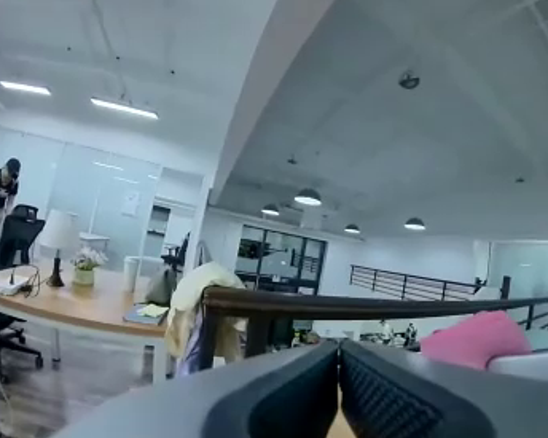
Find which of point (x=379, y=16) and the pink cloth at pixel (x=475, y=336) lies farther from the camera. Point (x=379, y=16)
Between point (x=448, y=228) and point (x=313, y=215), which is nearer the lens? Point (x=448, y=228)
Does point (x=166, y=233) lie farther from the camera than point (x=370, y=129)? Yes
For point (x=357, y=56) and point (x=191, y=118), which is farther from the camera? Point (x=191, y=118)
